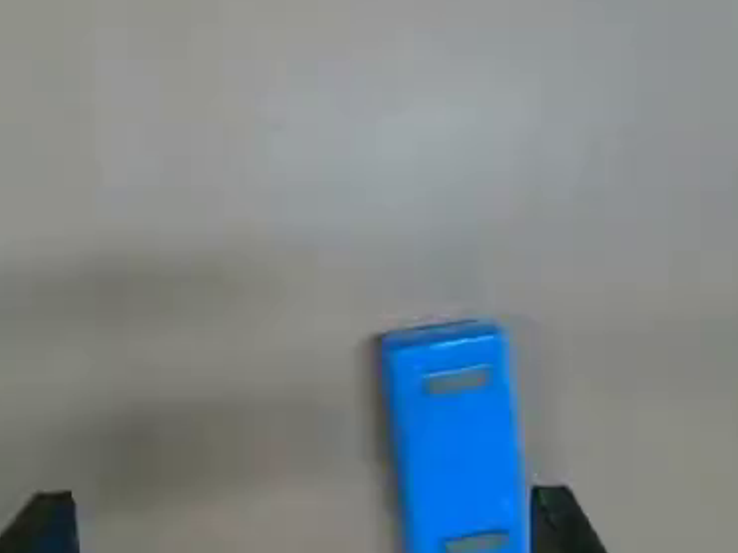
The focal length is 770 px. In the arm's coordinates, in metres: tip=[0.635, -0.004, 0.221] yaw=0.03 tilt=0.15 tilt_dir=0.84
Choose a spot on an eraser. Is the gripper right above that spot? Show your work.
Eraser: pixel (454, 448)
Where the gripper would land: (290, 335)
Offset right in the picture ≈ 0.071 m
Offset up in the picture ≈ -0.047 m
Picture right, in the arm's axes = (cos(yaw), sin(yaw)) = (cos(0.03), sin(0.03)) = (1.000, 0.030)
Picture up, in the arm's axes = (-sin(yaw), cos(yaw)) = (-0.030, 1.000)
Move = offset right × picture right + offset up × picture up = 0.071 × (1.000, 0.030) + (-0.047) × (-0.030, 1.000) = (0.072, -0.045) m
Goal = tip + move = (0.635, -0.004) + (0.072, -0.045) = (0.707, -0.049) m
Distance to move = √(0.072² + (-0.045)²) = 0.085 m
Lined up (within 0.02 m)? 0.085 ≥ 0.02, so no
